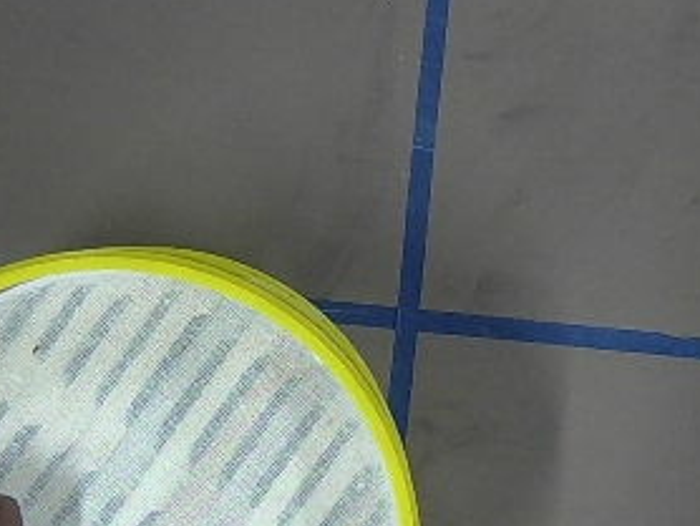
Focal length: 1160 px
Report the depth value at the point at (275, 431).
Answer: 43.6 cm.
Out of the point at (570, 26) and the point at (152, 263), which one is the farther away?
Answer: The point at (570, 26).
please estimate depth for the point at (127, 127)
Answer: 52.3 cm.
